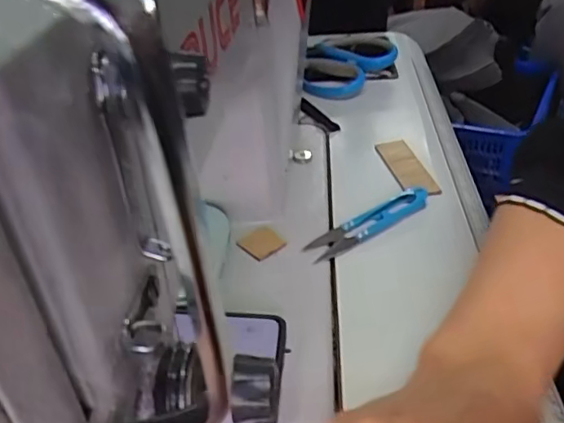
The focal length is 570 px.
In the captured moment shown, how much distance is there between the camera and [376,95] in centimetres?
56.3

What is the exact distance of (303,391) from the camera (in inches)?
11.33

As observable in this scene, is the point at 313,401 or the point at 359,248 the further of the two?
the point at 359,248

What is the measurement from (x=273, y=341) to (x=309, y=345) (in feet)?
0.066

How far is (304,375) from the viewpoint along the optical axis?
11.66 inches

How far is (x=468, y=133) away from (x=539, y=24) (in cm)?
56.3

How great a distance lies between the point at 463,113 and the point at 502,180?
19.4 cm

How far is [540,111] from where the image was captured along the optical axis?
1.421 m

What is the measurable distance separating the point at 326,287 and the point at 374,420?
15.1cm

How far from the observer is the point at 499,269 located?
0.283 m

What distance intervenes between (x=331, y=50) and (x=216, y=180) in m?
0.284

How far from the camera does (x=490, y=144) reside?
143.0 centimetres

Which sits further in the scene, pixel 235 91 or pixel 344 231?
pixel 344 231

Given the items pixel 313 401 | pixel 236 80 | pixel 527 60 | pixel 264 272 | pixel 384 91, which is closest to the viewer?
pixel 313 401

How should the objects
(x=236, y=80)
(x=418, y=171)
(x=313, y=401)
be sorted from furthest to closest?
(x=418, y=171)
(x=236, y=80)
(x=313, y=401)

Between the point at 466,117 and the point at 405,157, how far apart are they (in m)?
1.128

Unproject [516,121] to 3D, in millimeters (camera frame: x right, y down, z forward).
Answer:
(644, -248, 1605)

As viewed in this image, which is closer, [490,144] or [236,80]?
[236,80]

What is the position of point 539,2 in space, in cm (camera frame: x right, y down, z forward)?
(77.4, -62.8, 175.8)

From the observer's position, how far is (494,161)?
56.55 inches

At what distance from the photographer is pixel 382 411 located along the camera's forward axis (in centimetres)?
21.6

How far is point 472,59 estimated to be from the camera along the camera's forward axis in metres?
1.674

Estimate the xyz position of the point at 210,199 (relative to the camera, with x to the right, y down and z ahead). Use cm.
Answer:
(-4.9, -0.8, 38.9)
